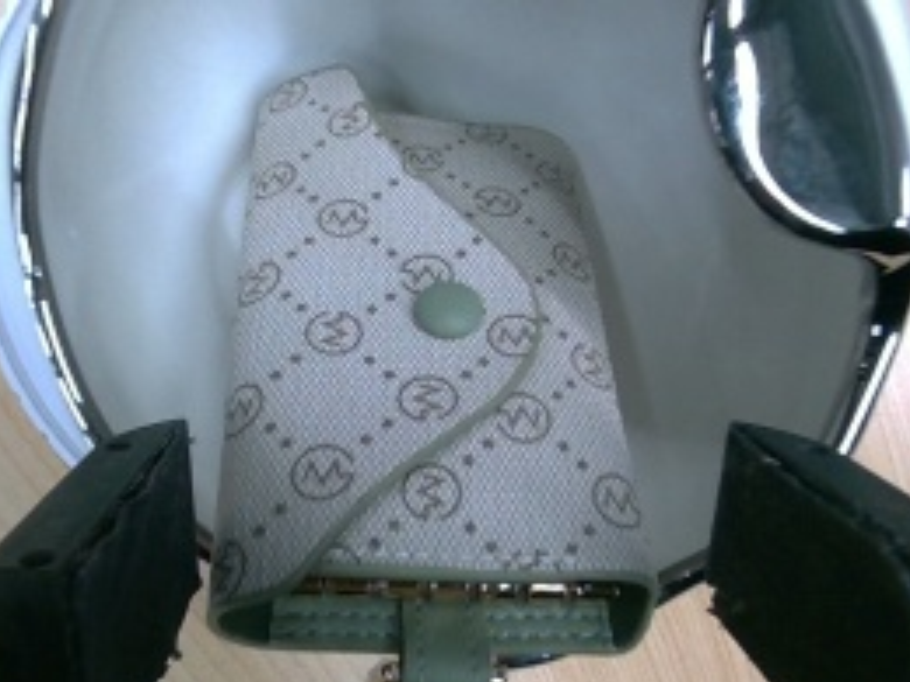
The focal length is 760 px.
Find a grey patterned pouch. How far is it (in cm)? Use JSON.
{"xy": [432, 540], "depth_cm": 8.8}
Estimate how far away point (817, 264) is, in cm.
10.8
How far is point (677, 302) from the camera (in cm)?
13.1
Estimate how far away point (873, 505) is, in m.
0.073
